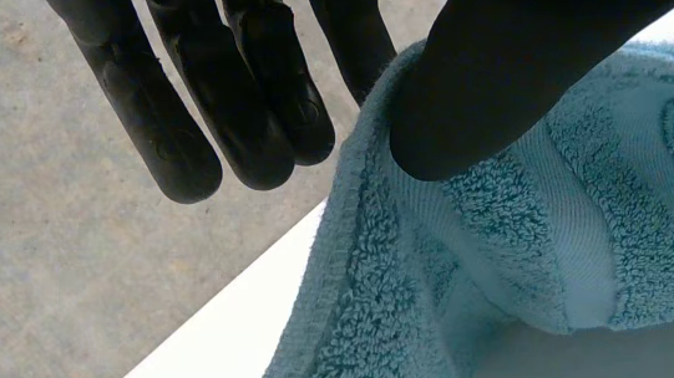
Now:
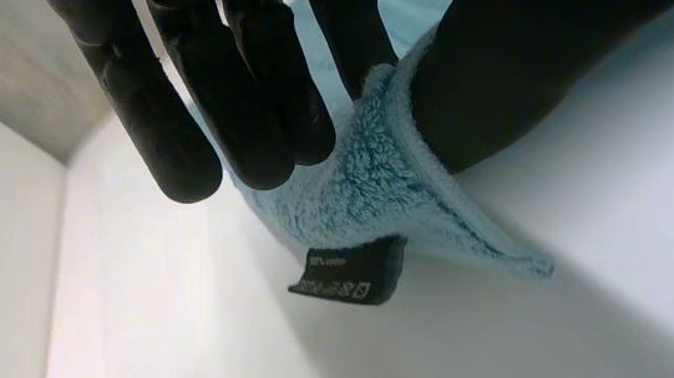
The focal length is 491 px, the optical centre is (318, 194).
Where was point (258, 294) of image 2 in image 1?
out of view
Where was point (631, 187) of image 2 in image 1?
out of view
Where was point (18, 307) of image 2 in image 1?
out of view
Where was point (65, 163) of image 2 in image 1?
out of view
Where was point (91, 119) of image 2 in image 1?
out of view
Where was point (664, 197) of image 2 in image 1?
out of view
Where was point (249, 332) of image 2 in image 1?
out of view
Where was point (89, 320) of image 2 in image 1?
out of view
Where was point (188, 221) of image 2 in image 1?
out of view
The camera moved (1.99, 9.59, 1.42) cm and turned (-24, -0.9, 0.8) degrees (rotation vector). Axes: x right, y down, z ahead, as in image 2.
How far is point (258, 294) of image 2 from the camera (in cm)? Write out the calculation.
Same point in image 1: out of view, so can't triangulate
Depth by eye ≈ 27.0 cm
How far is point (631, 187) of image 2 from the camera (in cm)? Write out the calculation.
Same point in image 1: out of view, so can't triangulate
Depth by eye ≈ 17.7 cm
